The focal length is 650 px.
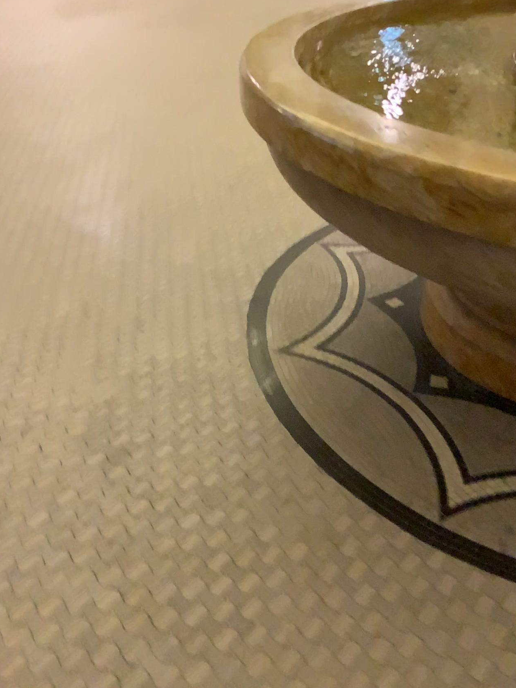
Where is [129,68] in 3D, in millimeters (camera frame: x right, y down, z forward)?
(-973, -2082, 4891)

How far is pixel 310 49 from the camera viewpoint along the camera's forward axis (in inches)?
71.8

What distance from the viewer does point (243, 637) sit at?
1.23 m

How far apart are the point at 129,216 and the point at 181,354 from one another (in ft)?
3.38

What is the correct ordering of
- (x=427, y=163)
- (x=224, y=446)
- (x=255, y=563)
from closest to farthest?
(x=427, y=163)
(x=255, y=563)
(x=224, y=446)

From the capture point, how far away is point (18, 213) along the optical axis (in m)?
2.80

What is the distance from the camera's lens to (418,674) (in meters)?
1.16

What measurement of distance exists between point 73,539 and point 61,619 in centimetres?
19

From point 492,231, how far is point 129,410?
1106 millimetres

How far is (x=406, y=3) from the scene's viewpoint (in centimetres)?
215

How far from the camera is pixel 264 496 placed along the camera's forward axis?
1499mm

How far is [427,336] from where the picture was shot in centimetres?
195

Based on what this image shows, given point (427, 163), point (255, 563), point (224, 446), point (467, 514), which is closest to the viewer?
point (427, 163)

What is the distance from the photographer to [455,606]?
1.26 m

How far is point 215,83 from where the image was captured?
14.6ft

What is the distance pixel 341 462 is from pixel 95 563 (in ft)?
1.99

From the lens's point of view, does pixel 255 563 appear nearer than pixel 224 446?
Yes

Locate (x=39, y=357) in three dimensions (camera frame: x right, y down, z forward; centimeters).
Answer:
(-65, 4, 194)

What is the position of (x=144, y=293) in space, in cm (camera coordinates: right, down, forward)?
(-39, -17, 222)

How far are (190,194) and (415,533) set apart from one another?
195 centimetres

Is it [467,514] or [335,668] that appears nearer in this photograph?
[335,668]

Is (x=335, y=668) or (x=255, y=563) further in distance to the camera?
(x=255, y=563)

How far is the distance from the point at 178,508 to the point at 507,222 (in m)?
0.94
